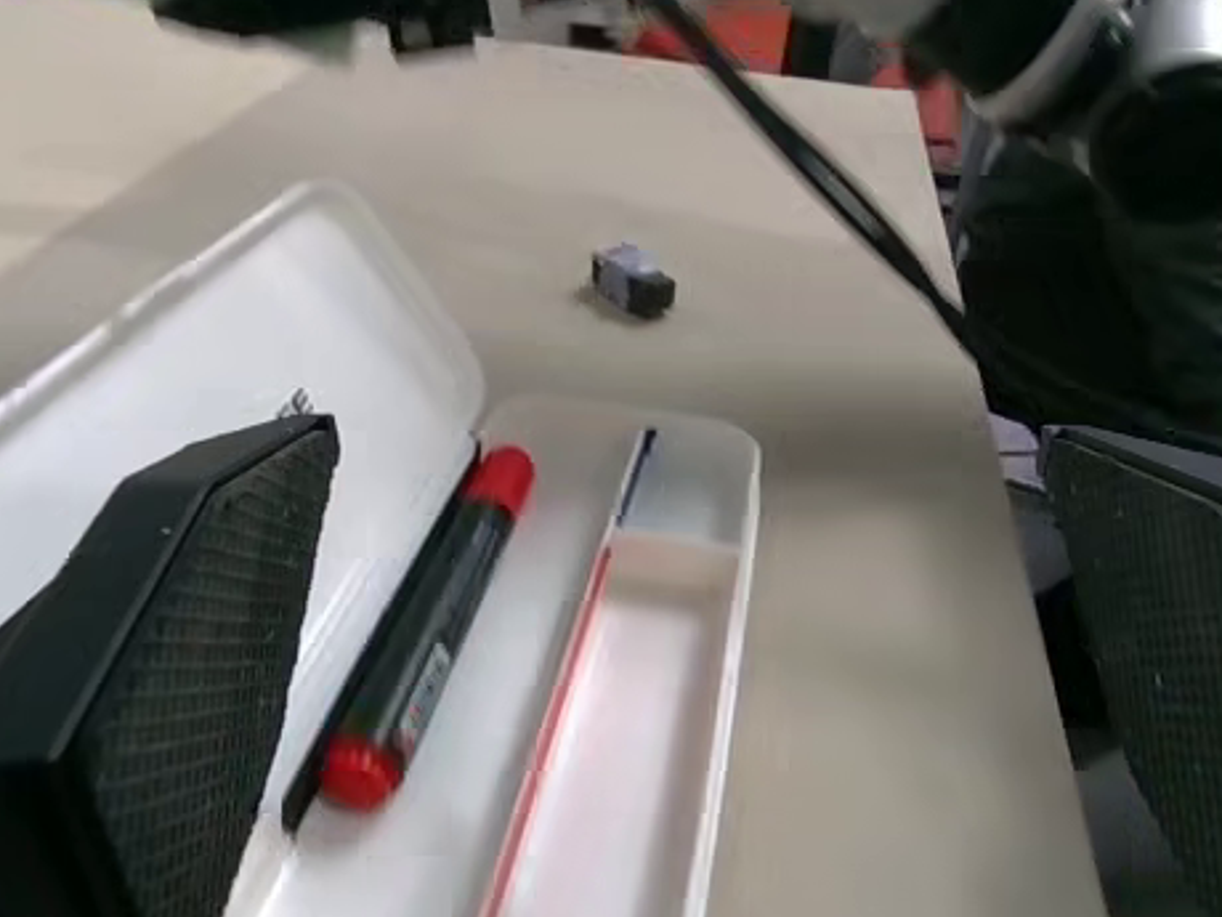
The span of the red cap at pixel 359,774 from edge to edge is 16 mm.
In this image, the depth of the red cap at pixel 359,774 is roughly 224 mm.
